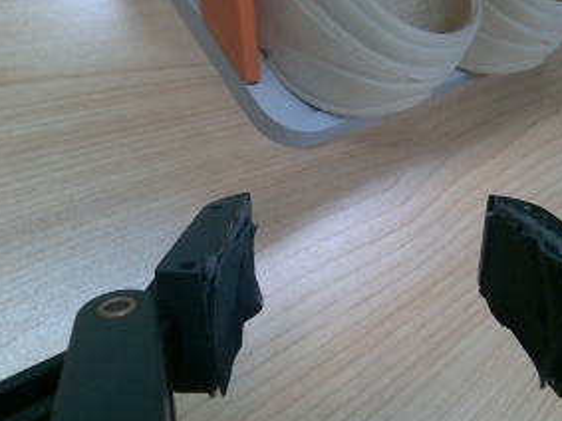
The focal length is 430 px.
* **the spot at pixel (38,354) range from camera:** 0.132 meters
* **depth of the spot at pixel (350,284):** 0.171 meters
* **the spot at pixel (386,271) z distance from camera:** 0.178 meters
